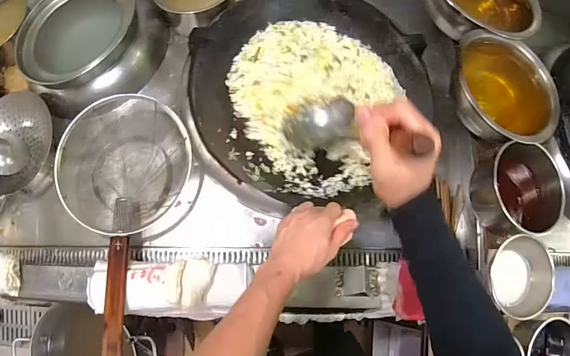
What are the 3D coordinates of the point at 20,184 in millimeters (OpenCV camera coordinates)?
(-628, -13, 799)

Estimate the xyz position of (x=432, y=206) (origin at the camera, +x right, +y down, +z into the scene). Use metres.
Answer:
(0.162, 0.026, 0.416)

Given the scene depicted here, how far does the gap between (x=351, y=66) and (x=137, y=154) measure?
1.663 ft

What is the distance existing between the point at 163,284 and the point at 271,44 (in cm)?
51.7

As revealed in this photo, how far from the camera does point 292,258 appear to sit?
21.58 inches

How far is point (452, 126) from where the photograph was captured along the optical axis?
35.70 inches

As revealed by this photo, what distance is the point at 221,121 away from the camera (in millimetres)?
742

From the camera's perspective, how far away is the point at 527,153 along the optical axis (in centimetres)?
73.5

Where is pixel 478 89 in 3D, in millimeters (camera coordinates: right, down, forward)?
(428, -215, 802)

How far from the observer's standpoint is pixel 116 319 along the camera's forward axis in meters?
0.63

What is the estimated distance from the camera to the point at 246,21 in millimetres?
774

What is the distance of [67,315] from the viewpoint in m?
0.96

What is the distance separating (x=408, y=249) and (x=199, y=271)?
393mm

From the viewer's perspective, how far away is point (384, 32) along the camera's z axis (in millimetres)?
748

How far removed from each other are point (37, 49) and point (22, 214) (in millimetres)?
413

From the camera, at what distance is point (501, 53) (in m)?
0.76

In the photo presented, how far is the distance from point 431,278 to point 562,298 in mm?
616

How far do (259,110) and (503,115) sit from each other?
1.820 ft
